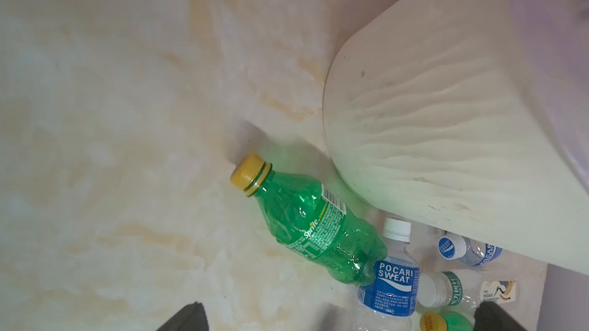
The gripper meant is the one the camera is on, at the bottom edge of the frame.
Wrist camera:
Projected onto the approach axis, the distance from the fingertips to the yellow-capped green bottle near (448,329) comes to 0.169m.
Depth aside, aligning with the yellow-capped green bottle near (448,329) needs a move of 0.142m to the right and 0.255m down.
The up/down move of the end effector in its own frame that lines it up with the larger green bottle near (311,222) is 0.064m down.
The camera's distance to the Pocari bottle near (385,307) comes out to 0.291m.
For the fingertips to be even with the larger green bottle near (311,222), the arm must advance 0.129m.
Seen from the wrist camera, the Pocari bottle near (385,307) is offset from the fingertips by 0.051m to the right.
